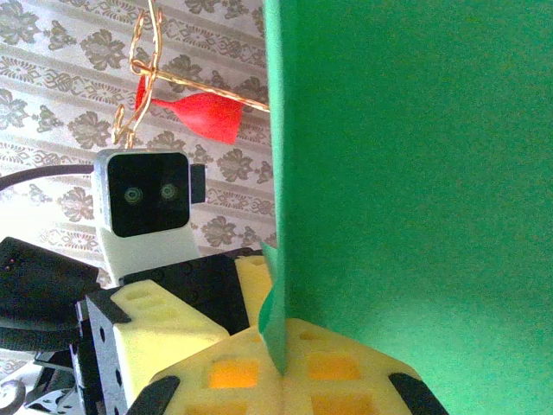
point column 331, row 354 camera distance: 71 mm
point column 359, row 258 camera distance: 125 mm
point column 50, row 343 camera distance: 199 mm
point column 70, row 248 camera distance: 632 mm
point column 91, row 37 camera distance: 570 mm
